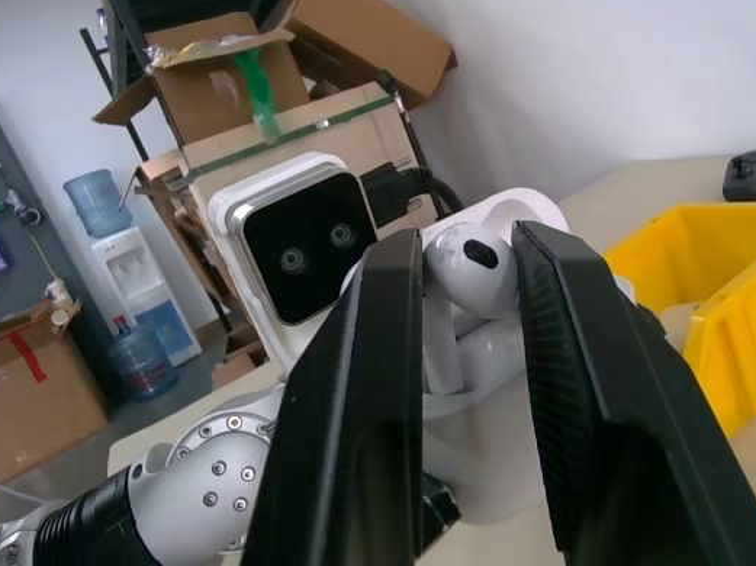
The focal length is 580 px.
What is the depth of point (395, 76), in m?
1.120
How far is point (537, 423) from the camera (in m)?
0.077
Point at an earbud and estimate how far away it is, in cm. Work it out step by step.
Position in the image: (469, 270)
Edge pixels: (451, 227), (501, 314)
Size in pixels = sqrt((501 - 451)^2 + (314 - 227)^2) = 100 px
Physical size ≈ 1.7 cm
Distance from the camera = focal length * physical size / size in pixels = 580 * 1.7 / 100 = 9.9 cm
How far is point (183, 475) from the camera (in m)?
0.233
